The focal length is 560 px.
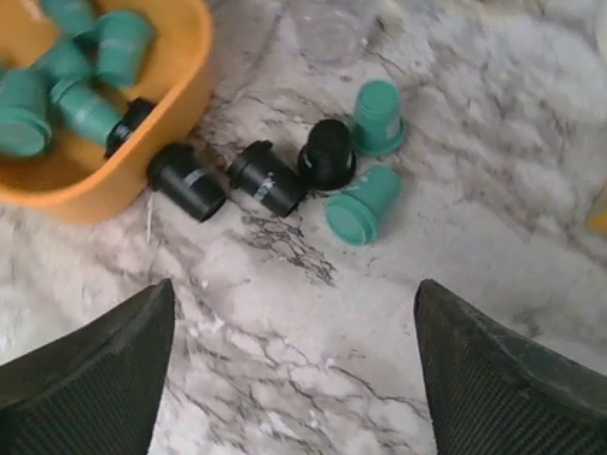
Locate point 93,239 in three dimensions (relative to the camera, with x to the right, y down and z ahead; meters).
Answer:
(-0.129, 0.007, 0.343)

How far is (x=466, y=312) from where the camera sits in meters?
0.115

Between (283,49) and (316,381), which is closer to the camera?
(316,381)

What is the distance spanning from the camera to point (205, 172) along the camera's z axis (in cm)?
33.0

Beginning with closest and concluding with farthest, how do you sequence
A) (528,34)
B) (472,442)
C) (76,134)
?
(472,442) → (76,134) → (528,34)

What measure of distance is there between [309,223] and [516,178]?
0.134 m

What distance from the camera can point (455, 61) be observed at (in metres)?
0.384

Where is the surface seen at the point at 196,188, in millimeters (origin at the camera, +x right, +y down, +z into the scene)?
(-62, -23, 324)

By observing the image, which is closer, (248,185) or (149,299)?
(149,299)

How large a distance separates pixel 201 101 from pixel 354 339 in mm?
172

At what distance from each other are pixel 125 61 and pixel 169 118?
0.236ft

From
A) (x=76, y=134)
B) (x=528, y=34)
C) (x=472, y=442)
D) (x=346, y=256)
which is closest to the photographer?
(x=472, y=442)

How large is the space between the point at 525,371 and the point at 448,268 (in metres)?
0.252

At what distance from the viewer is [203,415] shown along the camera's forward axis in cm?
30.5

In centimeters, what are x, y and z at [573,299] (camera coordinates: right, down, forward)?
(15.7, 4.2, 32.3)

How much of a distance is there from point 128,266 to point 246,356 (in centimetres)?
9.1

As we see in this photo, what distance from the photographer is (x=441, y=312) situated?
0.118m

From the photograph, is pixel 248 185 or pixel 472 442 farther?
pixel 248 185

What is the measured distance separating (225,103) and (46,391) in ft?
1.034

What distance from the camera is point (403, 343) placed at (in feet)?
1.038

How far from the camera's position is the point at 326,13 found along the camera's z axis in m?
0.395

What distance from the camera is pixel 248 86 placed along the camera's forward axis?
38.0cm

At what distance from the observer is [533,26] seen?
0.393 meters
